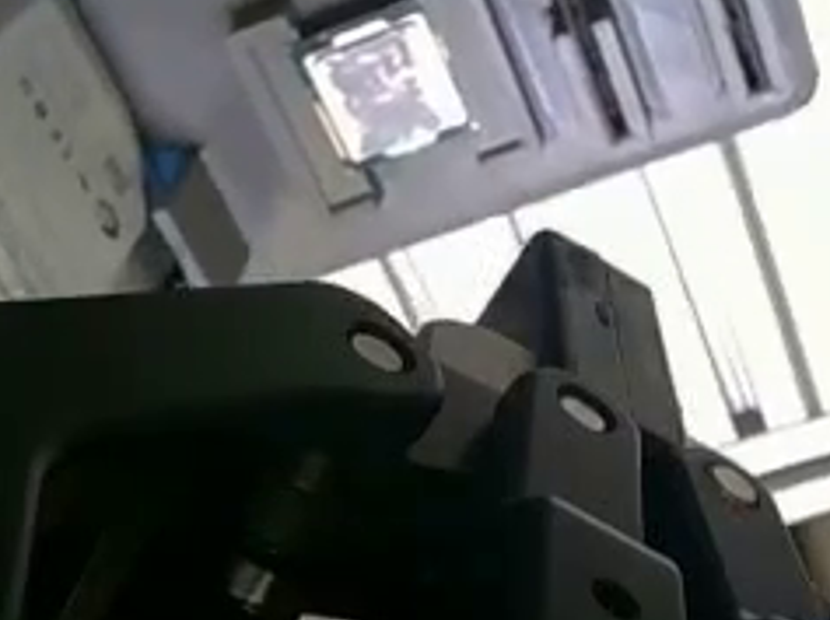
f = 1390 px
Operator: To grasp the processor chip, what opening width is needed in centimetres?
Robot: 3.5 centimetres
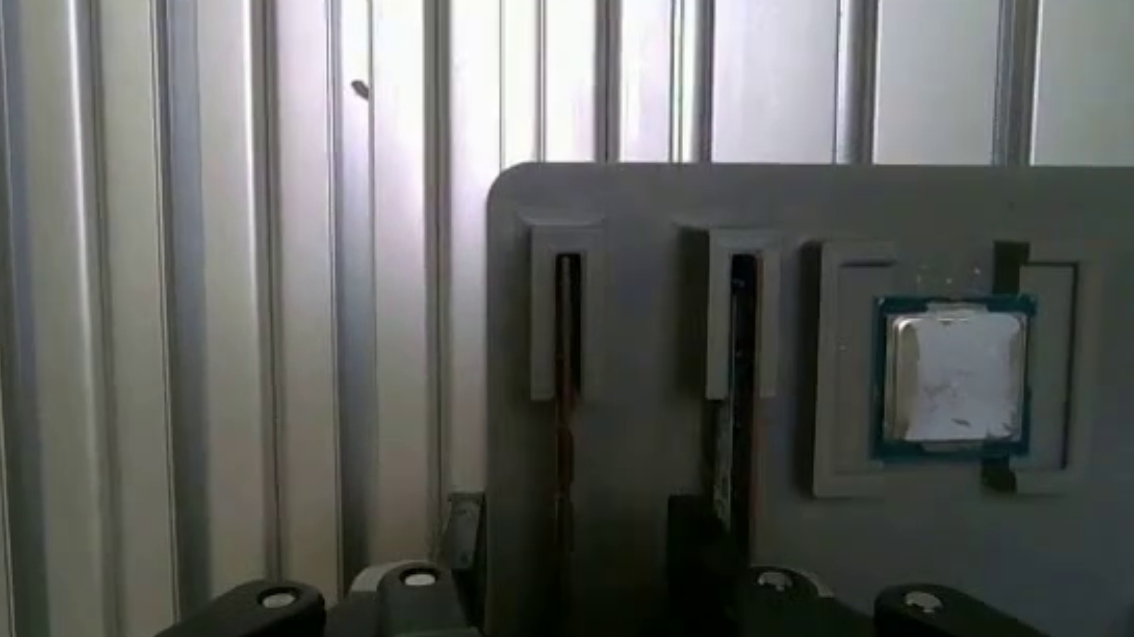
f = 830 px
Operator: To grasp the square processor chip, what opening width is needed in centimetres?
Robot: 3.4 centimetres
